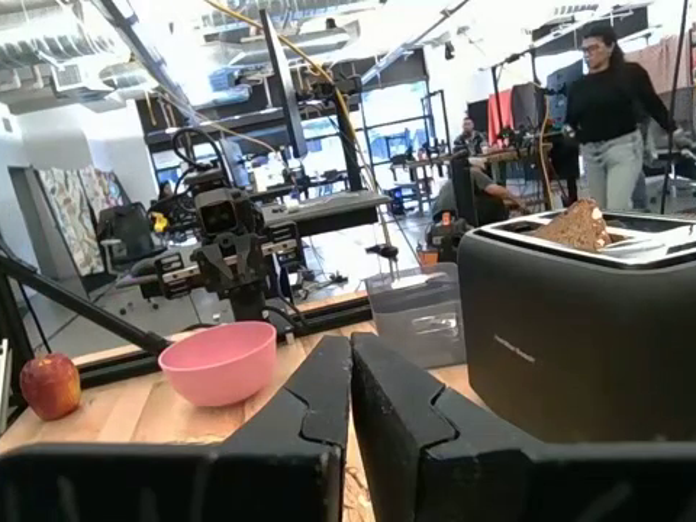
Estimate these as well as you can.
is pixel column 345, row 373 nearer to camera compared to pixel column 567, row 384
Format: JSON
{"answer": true}
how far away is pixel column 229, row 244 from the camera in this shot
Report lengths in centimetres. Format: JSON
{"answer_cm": 57.3}
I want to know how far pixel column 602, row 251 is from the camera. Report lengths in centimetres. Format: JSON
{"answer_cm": 30.5}
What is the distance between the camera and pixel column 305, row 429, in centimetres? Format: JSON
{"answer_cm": 6.1}
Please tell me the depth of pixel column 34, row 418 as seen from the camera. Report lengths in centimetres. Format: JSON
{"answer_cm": 63.4}
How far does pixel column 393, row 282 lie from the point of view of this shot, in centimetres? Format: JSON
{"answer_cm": 68.7}
